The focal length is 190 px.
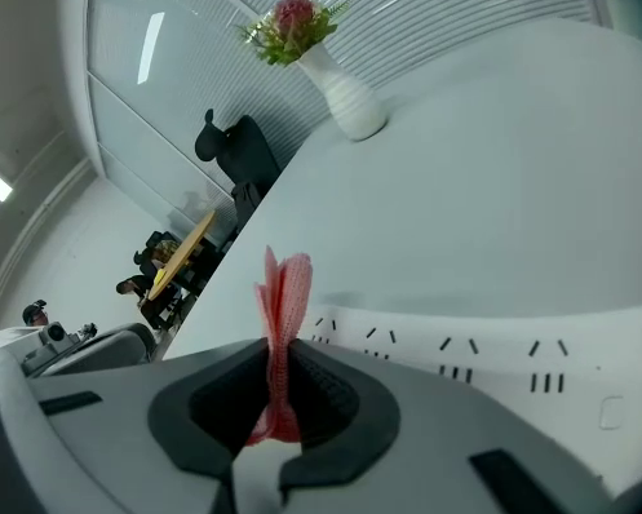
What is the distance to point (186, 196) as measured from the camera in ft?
5.476

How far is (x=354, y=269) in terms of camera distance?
20.2cm

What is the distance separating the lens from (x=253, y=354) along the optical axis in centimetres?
8.2

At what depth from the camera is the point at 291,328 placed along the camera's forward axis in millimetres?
98

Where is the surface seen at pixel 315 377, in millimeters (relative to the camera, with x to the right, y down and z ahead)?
(-1, 54, 81)

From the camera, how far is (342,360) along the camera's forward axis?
0.083m

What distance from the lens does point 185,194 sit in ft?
5.346

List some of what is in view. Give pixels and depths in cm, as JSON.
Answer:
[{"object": "cloth", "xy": [283, 333], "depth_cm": 9.6}]

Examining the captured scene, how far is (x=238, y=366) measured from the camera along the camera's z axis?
70 millimetres

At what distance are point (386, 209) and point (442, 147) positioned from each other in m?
0.118

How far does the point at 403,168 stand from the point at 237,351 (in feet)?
0.907

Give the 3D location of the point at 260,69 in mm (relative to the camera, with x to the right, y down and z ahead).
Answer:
(-230, -834, 616)

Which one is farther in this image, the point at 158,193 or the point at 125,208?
the point at 125,208

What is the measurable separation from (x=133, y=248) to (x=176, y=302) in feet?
4.018

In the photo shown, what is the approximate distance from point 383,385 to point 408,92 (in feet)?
1.981

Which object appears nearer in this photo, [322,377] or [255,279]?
[322,377]

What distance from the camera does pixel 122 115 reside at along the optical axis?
2.827 ft

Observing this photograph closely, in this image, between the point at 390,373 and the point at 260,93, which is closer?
the point at 390,373
